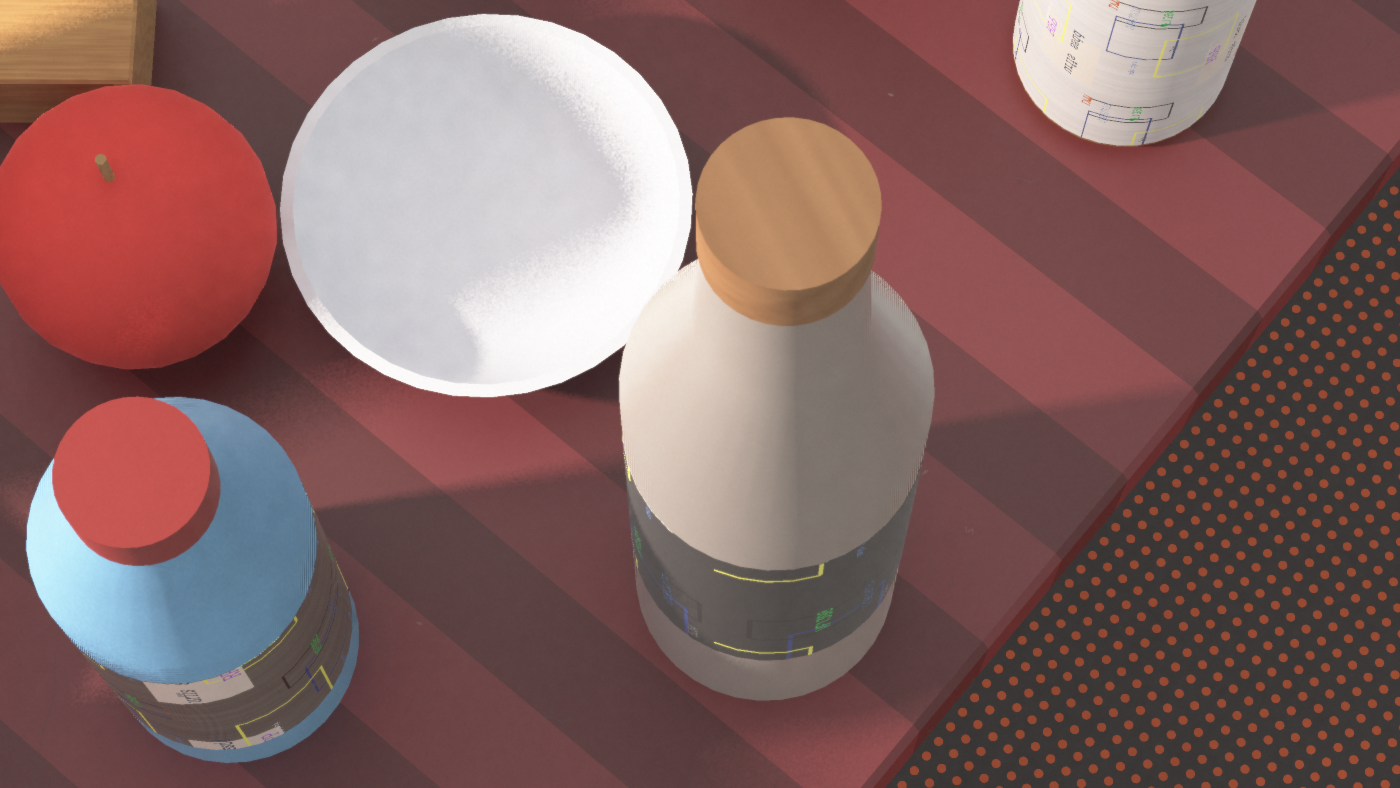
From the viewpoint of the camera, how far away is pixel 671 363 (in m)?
0.55

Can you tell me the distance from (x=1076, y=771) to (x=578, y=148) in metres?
0.68

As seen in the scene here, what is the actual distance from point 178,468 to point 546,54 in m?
0.19

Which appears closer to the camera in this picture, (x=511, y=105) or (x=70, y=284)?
(x=70, y=284)

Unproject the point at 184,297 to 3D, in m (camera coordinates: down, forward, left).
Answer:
(-0.022, 0.684, 0.115)

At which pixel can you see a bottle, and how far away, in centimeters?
[194, 576], 59.5 centimeters

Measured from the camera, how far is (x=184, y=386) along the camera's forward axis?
72.6 cm

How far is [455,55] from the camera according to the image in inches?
28.83

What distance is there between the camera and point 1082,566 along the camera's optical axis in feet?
4.50

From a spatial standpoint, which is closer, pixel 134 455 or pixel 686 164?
pixel 134 455

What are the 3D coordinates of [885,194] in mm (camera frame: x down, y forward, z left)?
(-48, 741, -45)

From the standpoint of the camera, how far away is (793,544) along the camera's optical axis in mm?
576

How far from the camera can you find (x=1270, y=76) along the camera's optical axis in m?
0.75

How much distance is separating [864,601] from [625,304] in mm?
109

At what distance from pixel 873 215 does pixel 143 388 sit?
0.937 ft

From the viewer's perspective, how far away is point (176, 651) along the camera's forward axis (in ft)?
1.99

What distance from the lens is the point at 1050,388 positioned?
2.380ft

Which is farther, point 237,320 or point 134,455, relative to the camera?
point 237,320
